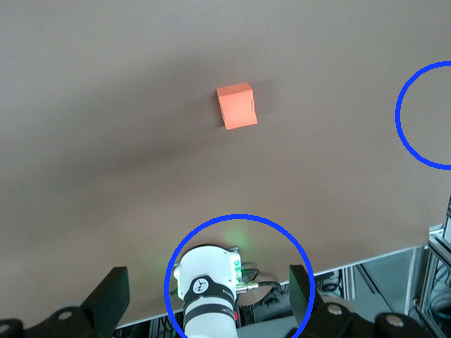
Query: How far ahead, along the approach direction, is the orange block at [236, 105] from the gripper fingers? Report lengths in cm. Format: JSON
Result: {"estimate_cm": 33.3}
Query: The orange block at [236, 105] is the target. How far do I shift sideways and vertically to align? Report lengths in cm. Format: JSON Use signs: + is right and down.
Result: {"right_cm": 3.0, "down_cm": -13.5}
